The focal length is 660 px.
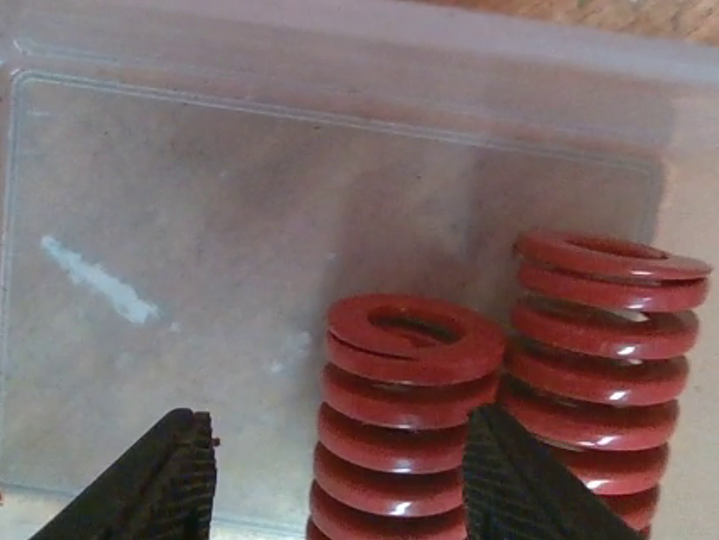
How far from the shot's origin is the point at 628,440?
0.10 meters

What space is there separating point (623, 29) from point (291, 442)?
10.3 cm

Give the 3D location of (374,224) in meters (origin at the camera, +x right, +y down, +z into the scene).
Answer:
(0.003, -0.009, 0.127)

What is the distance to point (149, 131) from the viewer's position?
12.2 cm

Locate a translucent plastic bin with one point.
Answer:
(307, 16)

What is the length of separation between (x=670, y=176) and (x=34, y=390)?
13.4cm

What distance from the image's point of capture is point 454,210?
0.13 m

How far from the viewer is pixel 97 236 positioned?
12.7cm

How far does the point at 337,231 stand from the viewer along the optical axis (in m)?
0.13

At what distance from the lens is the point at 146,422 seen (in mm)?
138

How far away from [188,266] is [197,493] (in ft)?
0.17

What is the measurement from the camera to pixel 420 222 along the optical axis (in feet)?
0.42

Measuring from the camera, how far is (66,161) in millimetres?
123

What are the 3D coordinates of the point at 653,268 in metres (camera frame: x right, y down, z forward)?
(0.045, 0.000, 0.102)

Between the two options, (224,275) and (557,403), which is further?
(224,275)

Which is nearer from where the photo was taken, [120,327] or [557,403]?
[557,403]

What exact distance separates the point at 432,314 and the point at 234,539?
6.9cm
